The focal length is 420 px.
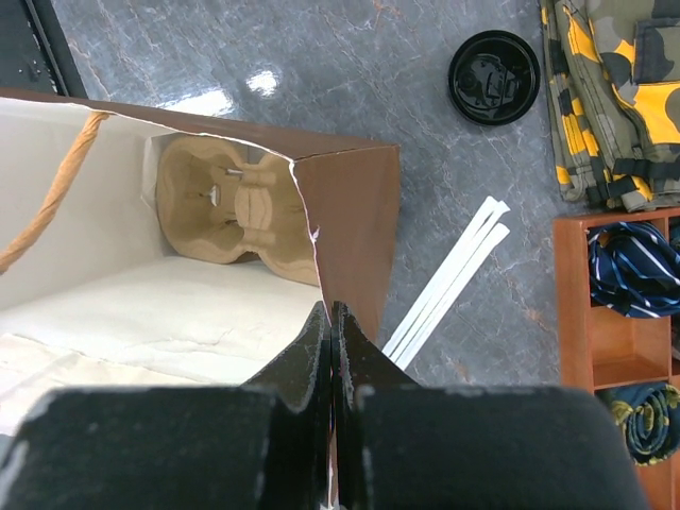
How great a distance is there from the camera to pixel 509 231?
0.44 metres

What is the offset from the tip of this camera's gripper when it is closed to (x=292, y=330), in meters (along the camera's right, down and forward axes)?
(-0.028, 0.029, 0.126)

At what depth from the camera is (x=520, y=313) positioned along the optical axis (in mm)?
456

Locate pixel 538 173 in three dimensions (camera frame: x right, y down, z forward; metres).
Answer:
(0.212, -0.087, 0.437)

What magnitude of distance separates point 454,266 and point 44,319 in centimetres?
36.1

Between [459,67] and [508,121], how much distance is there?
0.07 meters

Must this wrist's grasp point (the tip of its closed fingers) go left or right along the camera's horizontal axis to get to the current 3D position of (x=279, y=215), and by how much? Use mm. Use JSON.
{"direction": "left", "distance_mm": 44}

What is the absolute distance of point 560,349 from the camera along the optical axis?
0.46m

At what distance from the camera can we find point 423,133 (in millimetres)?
424

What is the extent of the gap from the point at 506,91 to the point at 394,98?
0.11 meters

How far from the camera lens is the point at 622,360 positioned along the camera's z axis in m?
0.46

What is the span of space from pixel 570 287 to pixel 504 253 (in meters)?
0.07

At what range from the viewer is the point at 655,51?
386mm

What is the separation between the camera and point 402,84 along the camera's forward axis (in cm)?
41.7

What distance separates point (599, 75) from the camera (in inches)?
15.54

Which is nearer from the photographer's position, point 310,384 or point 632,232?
point 310,384

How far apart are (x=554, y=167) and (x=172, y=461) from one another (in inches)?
19.09

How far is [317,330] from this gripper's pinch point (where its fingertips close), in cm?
3.5

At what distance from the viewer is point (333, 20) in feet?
1.33

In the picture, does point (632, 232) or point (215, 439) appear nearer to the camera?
point (215, 439)

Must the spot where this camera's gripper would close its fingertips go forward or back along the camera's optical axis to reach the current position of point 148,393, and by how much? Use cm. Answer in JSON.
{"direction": "back", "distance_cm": 11.5}

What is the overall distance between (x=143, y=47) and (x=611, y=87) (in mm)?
453

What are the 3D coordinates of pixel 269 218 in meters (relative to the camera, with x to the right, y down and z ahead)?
(-0.054, -0.029, 0.326)

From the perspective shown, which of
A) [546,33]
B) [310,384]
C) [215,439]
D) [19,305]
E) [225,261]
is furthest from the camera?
[546,33]

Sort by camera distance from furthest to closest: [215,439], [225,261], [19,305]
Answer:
[225,261]
[19,305]
[215,439]

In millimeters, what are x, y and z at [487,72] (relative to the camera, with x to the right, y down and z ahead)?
(150, -184, 414)

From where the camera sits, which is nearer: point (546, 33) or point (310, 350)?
point (310, 350)
